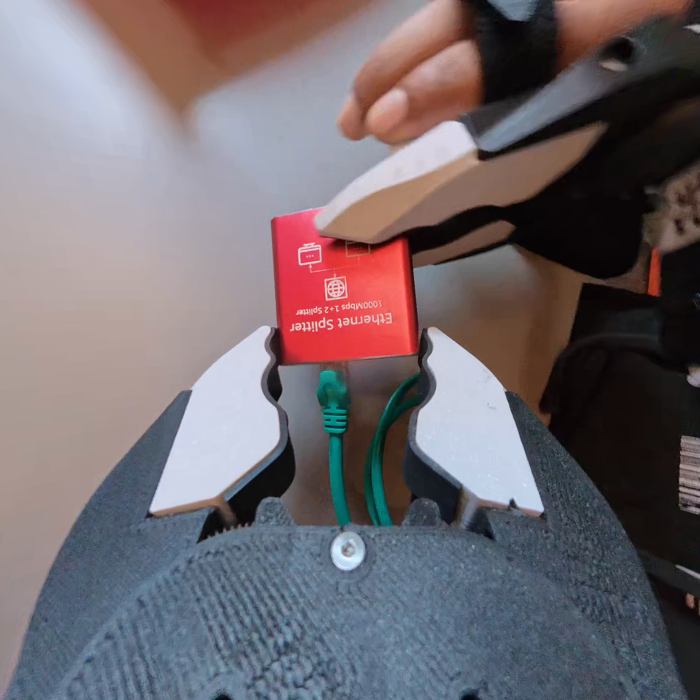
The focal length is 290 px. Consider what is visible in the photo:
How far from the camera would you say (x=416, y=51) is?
3.86 inches

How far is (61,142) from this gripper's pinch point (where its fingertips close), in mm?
175

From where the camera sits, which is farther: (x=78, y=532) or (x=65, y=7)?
(x=65, y=7)

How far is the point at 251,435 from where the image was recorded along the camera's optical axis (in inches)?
2.96

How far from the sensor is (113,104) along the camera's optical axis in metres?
0.157

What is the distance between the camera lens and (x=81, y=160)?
151mm

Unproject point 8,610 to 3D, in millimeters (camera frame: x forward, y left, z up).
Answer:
(136, 158, -121)

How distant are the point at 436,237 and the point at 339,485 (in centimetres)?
12.1

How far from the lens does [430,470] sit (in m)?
0.068

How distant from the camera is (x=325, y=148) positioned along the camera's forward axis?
19.7cm

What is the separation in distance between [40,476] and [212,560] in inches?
6.27

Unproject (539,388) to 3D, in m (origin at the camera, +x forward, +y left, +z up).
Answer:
(0.255, -0.165, -0.033)

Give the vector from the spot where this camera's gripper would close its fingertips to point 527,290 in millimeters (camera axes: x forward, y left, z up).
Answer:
(109, -153, 42)

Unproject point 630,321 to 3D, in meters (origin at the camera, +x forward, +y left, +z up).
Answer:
(0.262, -0.251, 0.026)

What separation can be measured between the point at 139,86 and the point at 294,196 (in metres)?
0.096

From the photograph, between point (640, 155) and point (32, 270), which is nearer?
point (640, 155)

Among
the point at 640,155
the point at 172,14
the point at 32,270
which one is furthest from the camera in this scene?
the point at 172,14

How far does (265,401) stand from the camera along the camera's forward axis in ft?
0.280

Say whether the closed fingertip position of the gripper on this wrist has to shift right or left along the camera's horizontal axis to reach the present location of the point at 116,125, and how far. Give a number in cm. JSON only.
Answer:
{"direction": "left", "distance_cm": 12.4}

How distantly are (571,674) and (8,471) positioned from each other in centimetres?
21.4

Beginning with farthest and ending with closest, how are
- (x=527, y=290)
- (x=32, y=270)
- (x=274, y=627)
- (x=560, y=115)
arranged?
1. (x=527, y=290)
2. (x=32, y=270)
3. (x=560, y=115)
4. (x=274, y=627)

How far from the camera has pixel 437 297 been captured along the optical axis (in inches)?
8.76

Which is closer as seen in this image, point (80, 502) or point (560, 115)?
point (560, 115)

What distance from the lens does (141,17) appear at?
16.3 centimetres

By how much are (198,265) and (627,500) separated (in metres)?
0.328

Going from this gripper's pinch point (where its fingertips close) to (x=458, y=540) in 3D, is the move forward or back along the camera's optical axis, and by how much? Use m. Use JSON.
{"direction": "back", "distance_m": 0.093}

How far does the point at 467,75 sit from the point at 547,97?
0.089ft
